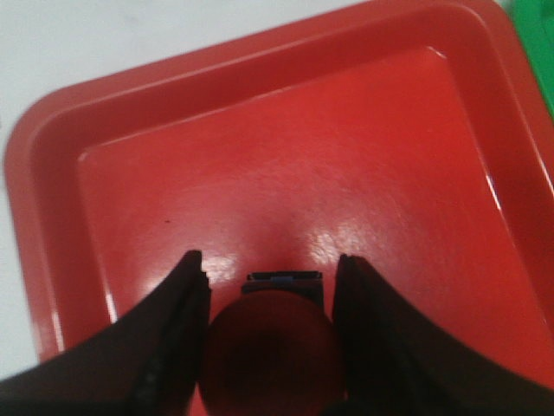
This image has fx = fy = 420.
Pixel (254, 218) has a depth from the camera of 23.6 centimetres.
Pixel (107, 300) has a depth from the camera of 22.6 centimetres.
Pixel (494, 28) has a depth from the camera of 21.7 centimetres.
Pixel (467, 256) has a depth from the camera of 22.8 centimetres.
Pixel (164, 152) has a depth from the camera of 24.3 centimetres.
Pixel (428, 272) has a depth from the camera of 22.7 centimetres.
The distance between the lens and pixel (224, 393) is 10.3 centimetres.
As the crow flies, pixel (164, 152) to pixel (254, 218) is 6.4 centimetres.
